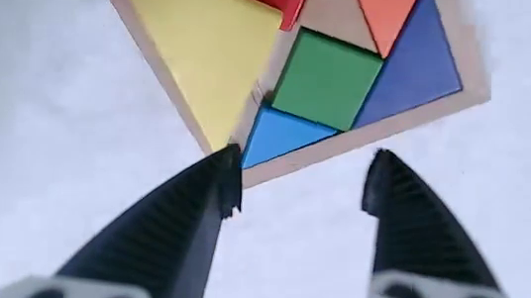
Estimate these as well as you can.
**Question:** Would a robot be mistaken if it reported that the yellow triangle located at 212,34 appears left of the green square in the camera image?
(a) no
(b) yes
**Answer:** (a)

**Question:** For the dark blue triangle located at 417,73 to come early in a sideways sweep across the picture, which side should the sweep start on, left or right?
(a) right
(b) left
**Answer:** (a)

**Question:** The arm nudges the dark blue triangle located at 417,73 directly toward the green square. In which image direction does the dark blue triangle located at 417,73 move, right or left?
(a) right
(b) left
**Answer:** (b)

